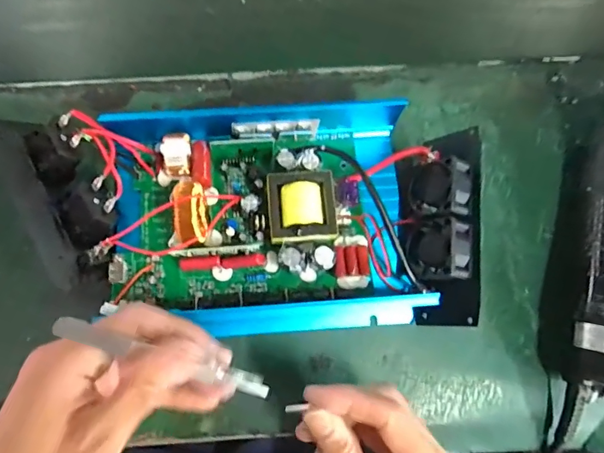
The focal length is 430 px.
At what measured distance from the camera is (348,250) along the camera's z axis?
30.3 cm

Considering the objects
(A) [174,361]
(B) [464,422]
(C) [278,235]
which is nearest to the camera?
(A) [174,361]

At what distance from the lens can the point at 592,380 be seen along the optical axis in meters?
0.30

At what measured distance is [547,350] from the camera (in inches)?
12.67

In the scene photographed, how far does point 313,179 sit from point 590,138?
23.2 cm

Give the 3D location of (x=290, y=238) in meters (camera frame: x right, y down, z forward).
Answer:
(-0.008, 0.008, 0.283)

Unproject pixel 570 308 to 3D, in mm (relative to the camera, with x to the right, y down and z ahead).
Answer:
(185, 56, 315)

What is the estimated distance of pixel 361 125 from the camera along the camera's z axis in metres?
0.33

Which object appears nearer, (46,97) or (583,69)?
(46,97)

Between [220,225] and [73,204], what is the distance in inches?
4.16

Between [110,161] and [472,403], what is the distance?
1.003ft

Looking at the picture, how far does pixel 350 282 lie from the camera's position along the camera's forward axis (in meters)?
0.31

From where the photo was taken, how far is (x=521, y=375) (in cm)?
32.0

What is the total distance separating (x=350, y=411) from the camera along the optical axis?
0.779ft

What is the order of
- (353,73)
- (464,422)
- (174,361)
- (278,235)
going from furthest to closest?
(353,73) → (464,422) → (278,235) → (174,361)

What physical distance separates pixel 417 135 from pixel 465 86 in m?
0.06

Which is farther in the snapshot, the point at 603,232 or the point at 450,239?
the point at 603,232

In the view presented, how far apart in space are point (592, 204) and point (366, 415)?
234mm

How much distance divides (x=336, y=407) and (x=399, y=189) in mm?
170

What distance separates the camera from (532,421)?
31.7 cm

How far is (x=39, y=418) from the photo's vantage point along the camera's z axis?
0.590 feet

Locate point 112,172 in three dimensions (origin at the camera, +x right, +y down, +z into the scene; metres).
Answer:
(-0.130, -0.037, 0.278)
